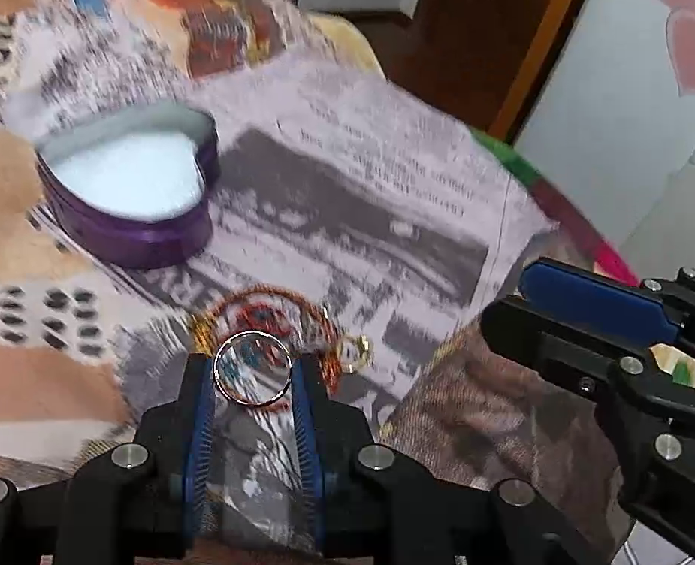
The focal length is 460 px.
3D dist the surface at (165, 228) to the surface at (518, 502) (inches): 6.8
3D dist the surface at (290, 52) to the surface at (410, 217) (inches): 9.0
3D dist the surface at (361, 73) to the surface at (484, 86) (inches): 68.1
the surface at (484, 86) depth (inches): 73.1
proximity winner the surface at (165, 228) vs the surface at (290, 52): surface at (165, 228)
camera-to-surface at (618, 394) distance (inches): 3.8
